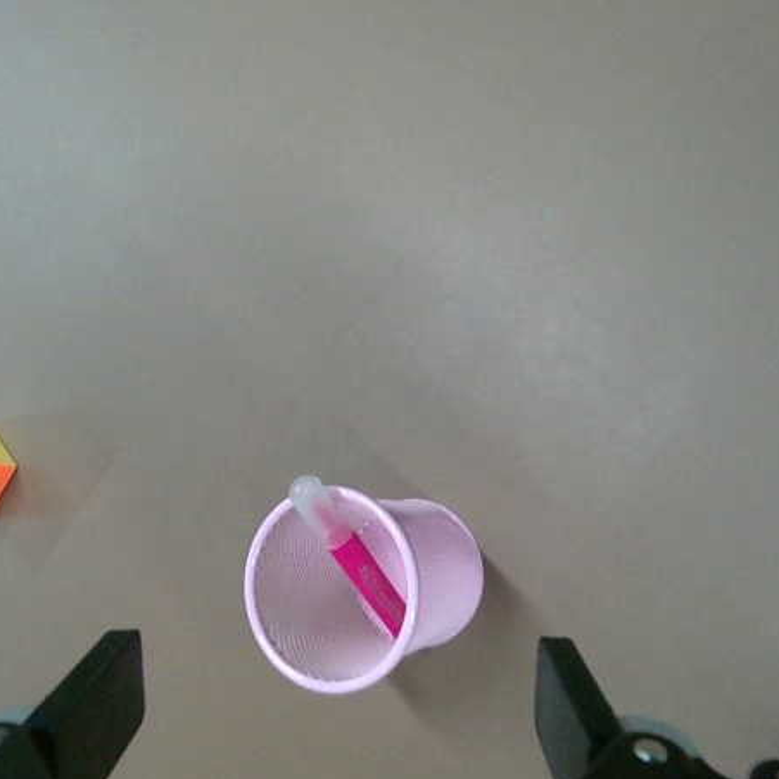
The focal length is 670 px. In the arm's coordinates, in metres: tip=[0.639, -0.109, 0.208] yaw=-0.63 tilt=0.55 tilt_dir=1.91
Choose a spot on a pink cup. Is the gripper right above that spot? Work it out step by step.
Pink cup: pixel (427, 579)
Going straight down, the gripper lands at: (546, 613)
Offset right in the picture ≈ -0.032 m
Offset up in the picture ≈ 0.020 m
Picture right, in the arm's axes = (cos(yaw), sin(yaw)) = (cos(-0.63), sin(-0.63)) = (0.808, -0.589)
Picture up, in the arm's axes = (-sin(yaw), cos(yaw)) = (0.589, 0.808)
Move = offset right × picture right + offset up × picture up = -0.032 × (0.808, -0.589) + 0.020 × (0.589, 0.808) = (-0.014, 0.035) m
Target = tip + move = (0.639, -0.109) + (-0.014, 0.035) = (0.625, -0.074) m
Distance to move = √((-0.014)² + 0.035²) = 0.038 m
Lined up (within 0.02 m)? 0.038 ≥ 0.02, so no
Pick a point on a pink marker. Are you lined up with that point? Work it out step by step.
Pink marker: pixel (361, 570)
Going straight down, the gripper lands at: (546, 613)
Offset right in the picture ≈ -0.071 m
Offset up in the picture ≈ 0.024 m
Picture right, in the arm's axes = (cos(yaw), sin(yaw)) = (cos(-0.63), sin(-0.63)) = (0.808, -0.589)
Picture up, in the arm's axes = (-sin(yaw), cos(yaw)) = (0.589, 0.808)
Move = offset right × picture right + offset up × picture up = -0.071 × (0.808, -0.589) + 0.024 × (0.589, 0.808) = (-0.043, 0.061) m
Target = tip + move = (0.639, -0.109) + (-0.043, 0.061) = (0.596, -0.048) m
Distance to move = √((-0.043)² + 0.061²) = 0.075 m
Lined up (within 0.02 m)? 0.075 ≥ 0.02, so no
